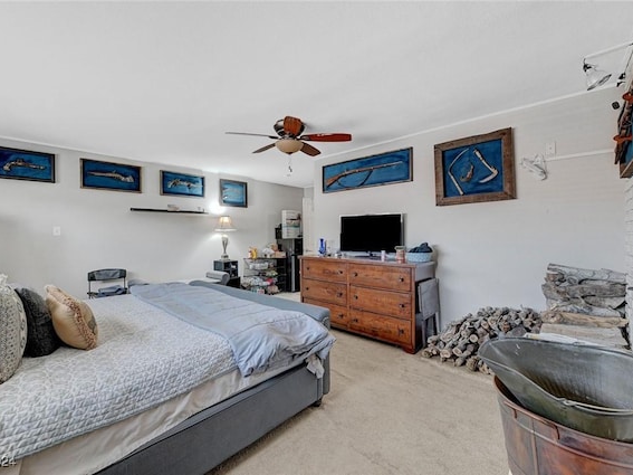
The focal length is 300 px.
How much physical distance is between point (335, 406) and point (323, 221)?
2874mm

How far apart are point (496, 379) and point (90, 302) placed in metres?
3.02

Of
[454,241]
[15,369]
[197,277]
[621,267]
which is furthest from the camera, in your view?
[197,277]

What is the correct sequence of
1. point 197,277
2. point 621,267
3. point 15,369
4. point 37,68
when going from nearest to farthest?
point 15,369
point 37,68
point 621,267
point 197,277

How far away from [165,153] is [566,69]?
4470 millimetres

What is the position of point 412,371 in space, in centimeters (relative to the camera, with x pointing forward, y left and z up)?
(276, -87, -122)

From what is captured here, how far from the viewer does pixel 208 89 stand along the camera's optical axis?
2.44m

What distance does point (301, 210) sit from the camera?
7.11 metres

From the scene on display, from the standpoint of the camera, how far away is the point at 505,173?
9.80 feet

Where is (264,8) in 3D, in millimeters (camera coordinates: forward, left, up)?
(1580, 278, 1202)

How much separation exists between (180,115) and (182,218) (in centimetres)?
248

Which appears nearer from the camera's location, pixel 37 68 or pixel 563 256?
pixel 37 68

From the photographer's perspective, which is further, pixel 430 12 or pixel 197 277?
pixel 197 277

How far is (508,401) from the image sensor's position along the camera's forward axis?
2.07 feet

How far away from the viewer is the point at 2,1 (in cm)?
149

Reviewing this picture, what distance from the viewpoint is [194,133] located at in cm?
345

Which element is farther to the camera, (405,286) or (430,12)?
(405,286)

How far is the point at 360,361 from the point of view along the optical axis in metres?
2.98

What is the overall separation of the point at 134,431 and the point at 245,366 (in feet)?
1.78

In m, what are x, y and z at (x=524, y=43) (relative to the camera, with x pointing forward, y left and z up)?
(1.95, -1.31, 1.23)

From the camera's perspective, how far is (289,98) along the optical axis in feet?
8.52

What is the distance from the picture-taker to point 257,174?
5714 millimetres

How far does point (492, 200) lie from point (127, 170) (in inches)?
191
